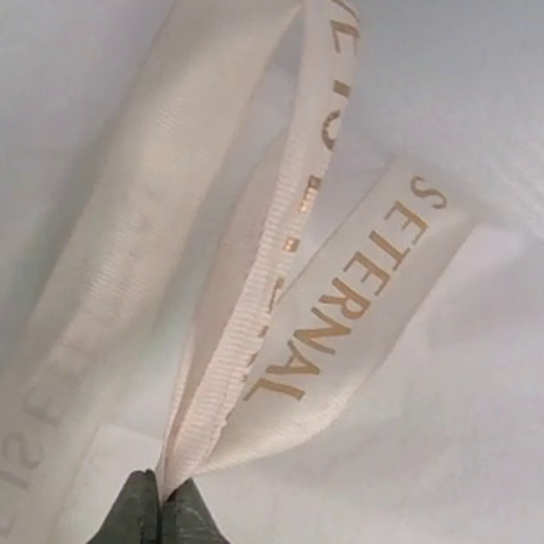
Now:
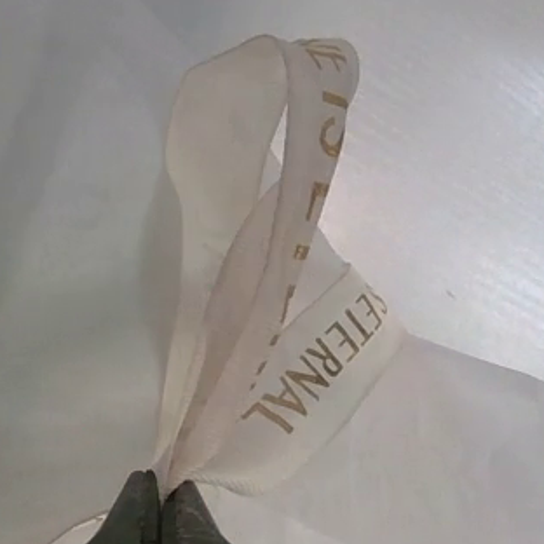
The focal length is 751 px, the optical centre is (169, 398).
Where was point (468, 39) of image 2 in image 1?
out of view
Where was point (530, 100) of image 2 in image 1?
out of view
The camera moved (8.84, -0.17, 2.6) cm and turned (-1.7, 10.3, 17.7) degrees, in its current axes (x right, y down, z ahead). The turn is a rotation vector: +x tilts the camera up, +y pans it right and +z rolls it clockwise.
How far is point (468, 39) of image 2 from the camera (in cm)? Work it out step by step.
In image 1: out of view, so can't triangulate
Depth by eye ≈ 23.6 cm
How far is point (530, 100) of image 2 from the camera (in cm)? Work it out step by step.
In image 1: out of view, so can't triangulate
Depth by eye ≈ 25.0 cm
